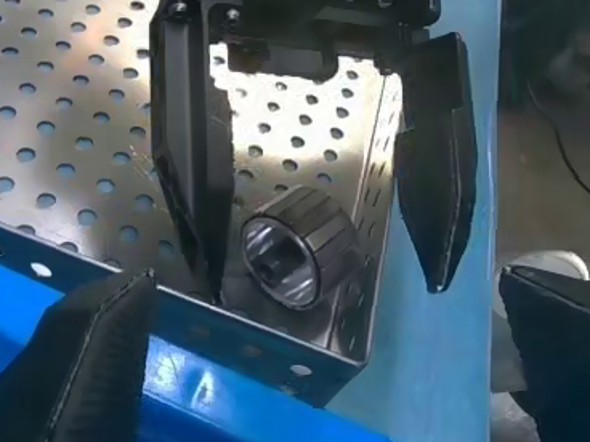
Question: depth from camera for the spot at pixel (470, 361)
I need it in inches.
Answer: 9.2 inches

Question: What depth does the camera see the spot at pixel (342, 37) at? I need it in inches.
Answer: 7.4 inches

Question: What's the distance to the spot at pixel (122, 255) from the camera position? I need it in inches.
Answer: 7.9 inches

